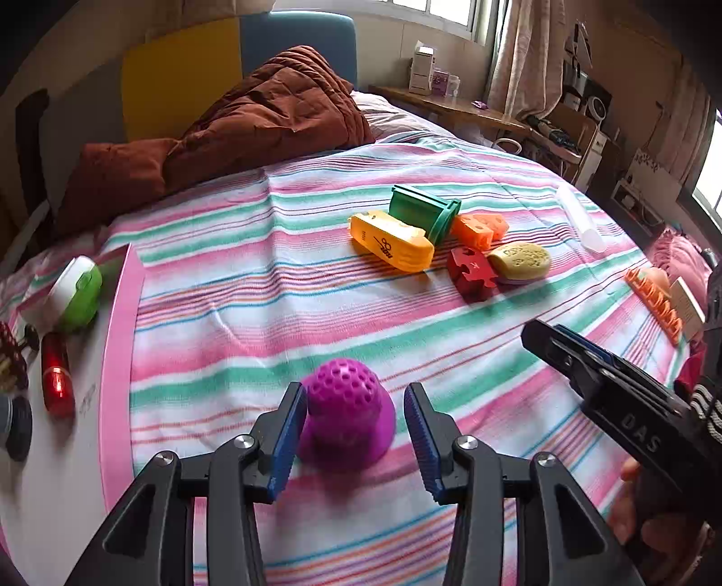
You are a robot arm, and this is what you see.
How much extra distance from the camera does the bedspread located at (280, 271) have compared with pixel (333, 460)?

2.8 inches.

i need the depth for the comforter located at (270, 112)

11.7 inches.

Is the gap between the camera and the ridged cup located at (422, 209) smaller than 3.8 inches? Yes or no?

No.

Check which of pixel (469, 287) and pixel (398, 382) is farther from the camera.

Pixel (469, 287).

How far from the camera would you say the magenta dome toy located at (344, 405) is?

4.0 inches.

